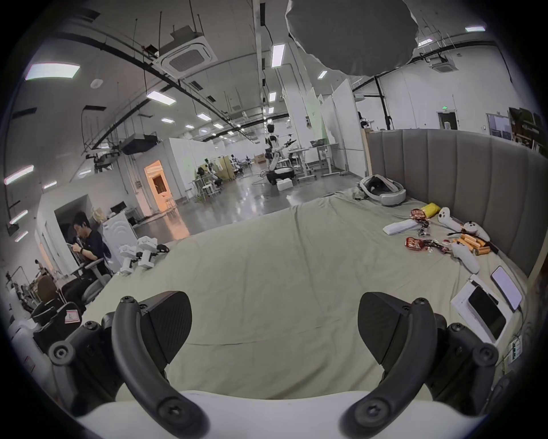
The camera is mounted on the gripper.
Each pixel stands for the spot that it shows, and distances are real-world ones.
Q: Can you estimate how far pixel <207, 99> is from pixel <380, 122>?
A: about 8.47 meters
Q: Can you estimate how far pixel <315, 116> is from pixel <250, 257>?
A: about 4.02 meters
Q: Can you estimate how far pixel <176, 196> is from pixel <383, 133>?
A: about 7.45 meters
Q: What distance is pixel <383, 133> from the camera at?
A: about 0.69 meters
